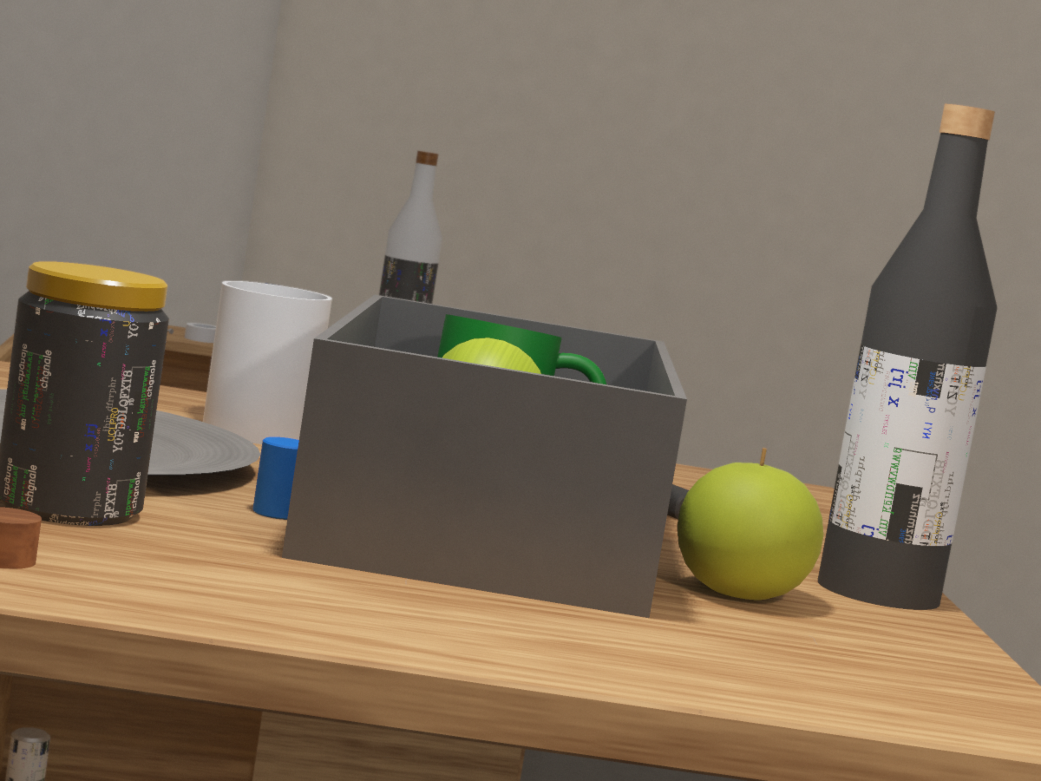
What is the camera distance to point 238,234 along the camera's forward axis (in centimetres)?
503.2

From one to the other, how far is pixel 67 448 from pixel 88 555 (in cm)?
7.4

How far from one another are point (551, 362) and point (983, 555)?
2706mm

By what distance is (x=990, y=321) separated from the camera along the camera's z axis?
1155 mm

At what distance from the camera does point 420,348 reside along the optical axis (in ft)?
4.33

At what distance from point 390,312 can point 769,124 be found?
112.76 inches

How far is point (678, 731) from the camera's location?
0.88 metres

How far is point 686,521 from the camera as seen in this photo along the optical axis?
110.6cm

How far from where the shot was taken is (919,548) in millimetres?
1158

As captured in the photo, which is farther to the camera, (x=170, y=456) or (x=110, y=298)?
(x=170, y=456)

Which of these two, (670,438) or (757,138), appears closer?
(670,438)

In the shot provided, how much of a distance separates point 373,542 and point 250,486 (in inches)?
7.87

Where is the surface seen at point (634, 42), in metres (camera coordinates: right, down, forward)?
(0.253, -0.770, 4.284)

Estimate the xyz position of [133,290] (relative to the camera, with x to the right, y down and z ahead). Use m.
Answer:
(-0.206, -0.053, 1.026)

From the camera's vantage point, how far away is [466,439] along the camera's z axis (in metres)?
1.03

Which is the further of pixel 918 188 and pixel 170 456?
pixel 918 188

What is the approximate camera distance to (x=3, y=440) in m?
1.04
